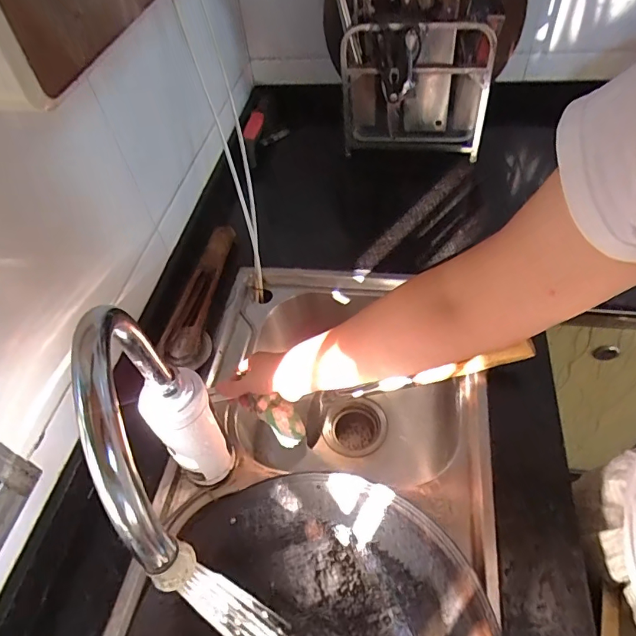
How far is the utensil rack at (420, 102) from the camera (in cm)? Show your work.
Edge pixels: (341, 82), (492, 82)
Physical span ≈ 26.7 cm
Span in pixels = 492 - 341 = 151 px
Focal length ≈ 480 px
Distance from the camera = focal length × physical span / span in pixels = 480 × 26.7 / 151 = 84.9 cm
